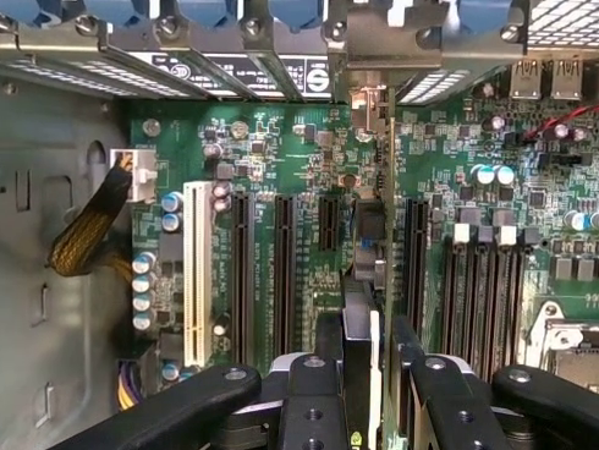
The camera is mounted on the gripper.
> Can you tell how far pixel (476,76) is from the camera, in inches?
5.3 in or so.
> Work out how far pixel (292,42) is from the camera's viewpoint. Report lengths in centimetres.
11.5 cm.
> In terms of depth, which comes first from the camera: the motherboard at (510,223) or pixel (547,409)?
Pixel (547,409) is the nearer one.
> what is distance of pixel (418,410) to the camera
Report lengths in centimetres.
It's roughly 9.9 cm from the lens.
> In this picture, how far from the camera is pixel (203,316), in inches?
9.0 in.
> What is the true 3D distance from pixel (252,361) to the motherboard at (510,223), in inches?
About 5.4 in apart.
